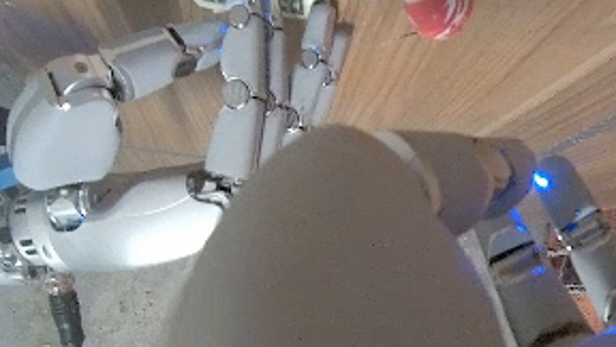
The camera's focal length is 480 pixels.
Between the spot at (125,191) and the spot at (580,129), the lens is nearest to the spot at (125,191).
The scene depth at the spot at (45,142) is 23 centimetres.
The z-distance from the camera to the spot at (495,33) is 28 centimetres.
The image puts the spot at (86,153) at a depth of 25 centimetres.
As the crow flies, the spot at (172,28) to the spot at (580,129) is 34 centimetres.
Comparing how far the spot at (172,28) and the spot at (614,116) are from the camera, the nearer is the spot at (172,28).
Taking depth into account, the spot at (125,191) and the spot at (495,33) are 22 centimetres apart.
